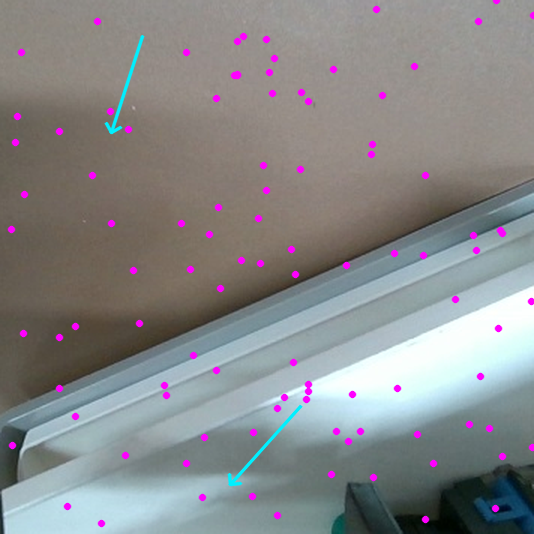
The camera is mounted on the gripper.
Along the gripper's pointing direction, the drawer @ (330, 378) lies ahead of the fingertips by 0.7 cm.
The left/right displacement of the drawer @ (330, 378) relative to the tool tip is 4.4 cm right.
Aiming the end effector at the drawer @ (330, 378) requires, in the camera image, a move up.
